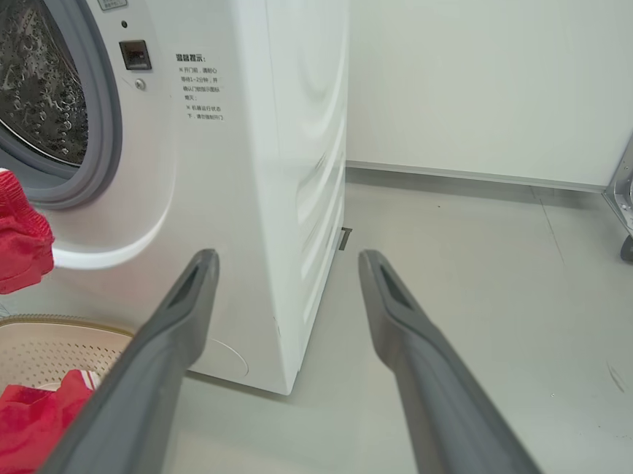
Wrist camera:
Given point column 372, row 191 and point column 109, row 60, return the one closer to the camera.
Point column 109, row 60

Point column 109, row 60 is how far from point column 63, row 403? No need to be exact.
17 inches

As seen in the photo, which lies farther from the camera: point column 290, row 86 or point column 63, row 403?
Point column 63, row 403

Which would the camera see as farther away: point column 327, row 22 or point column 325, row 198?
Point column 325, row 198

